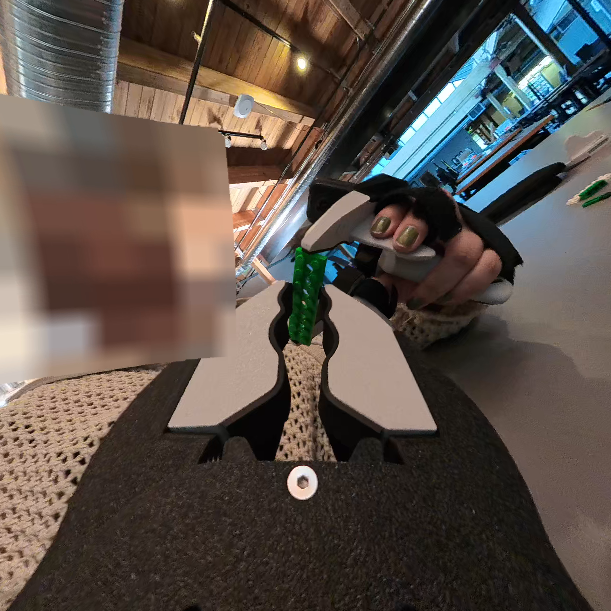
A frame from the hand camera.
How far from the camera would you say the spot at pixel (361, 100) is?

4.13 m

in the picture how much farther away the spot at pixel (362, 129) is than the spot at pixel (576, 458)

4.60 m

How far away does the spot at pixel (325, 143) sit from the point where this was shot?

4.57 m

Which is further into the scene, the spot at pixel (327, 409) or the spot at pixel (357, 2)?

the spot at pixel (357, 2)

